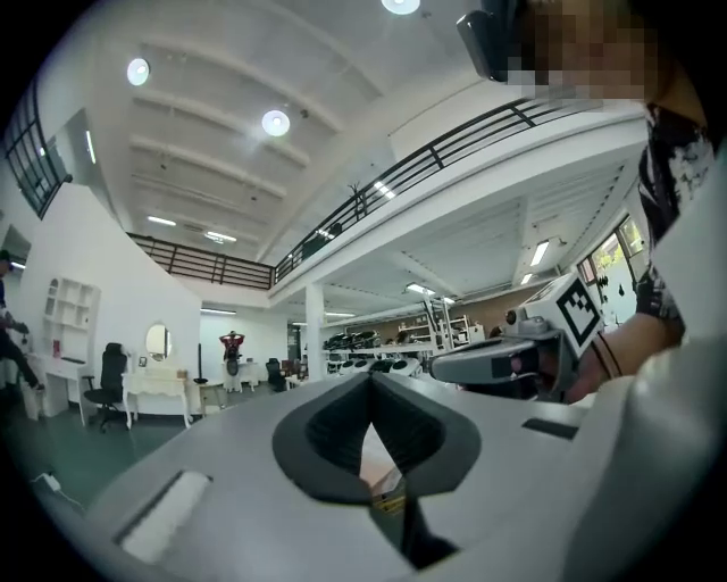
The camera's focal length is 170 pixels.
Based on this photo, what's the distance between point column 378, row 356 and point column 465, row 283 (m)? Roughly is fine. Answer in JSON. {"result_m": 3.8}
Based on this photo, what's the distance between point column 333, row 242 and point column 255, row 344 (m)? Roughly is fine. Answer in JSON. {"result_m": 4.5}
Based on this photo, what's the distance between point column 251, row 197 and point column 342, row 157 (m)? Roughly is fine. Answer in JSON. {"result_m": 3.4}
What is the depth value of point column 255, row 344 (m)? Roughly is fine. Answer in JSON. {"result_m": 4.9}
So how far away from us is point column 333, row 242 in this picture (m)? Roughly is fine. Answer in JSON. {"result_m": 2.6}
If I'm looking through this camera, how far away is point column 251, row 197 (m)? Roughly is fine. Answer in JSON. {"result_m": 4.6}
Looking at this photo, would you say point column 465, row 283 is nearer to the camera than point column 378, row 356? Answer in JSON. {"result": false}
